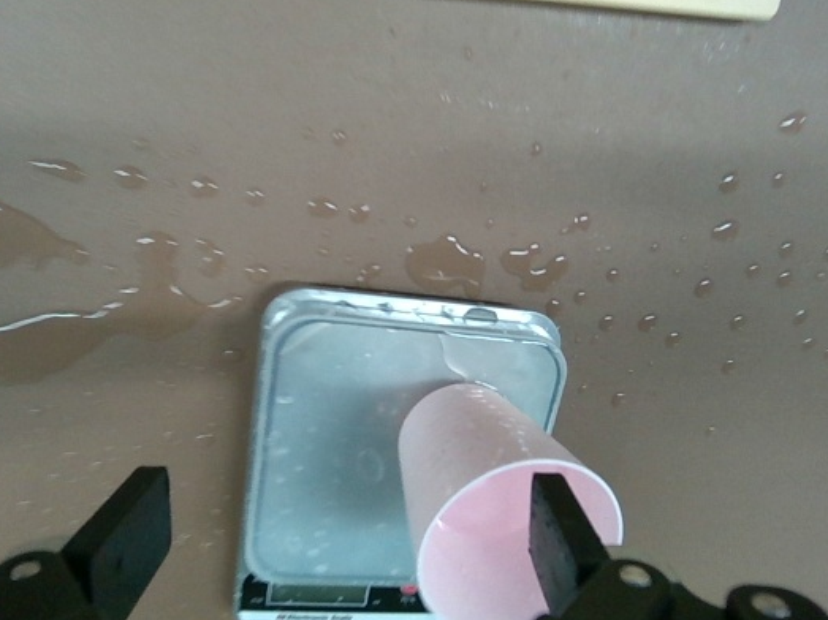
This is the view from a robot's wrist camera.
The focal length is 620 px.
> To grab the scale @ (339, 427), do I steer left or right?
The scale @ (339, 427)? left.
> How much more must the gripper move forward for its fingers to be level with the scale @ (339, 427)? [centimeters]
11.9 cm ahead.
